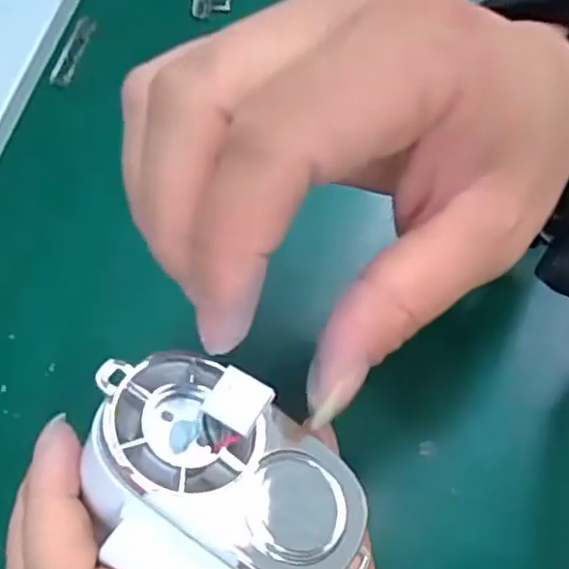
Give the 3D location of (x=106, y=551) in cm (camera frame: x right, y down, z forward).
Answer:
(-4.0, 6.1, 13.7)

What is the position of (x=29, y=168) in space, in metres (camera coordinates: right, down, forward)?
(-0.124, -0.051, 0.329)

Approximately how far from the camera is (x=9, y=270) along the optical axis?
297 millimetres

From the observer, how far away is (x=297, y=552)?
0.136 metres

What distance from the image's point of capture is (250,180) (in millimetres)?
129

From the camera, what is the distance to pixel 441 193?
15.5 centimetres

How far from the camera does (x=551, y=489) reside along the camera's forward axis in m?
0.250

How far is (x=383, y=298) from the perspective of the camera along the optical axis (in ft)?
0.487

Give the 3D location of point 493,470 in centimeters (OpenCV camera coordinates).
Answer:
(8.4, 7.7, 25.4)

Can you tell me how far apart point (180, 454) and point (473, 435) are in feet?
0.512

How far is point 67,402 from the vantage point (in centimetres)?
26.7

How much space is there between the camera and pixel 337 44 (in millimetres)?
140

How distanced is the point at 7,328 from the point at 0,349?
1.0 centimetres

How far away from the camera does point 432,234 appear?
15.4cm
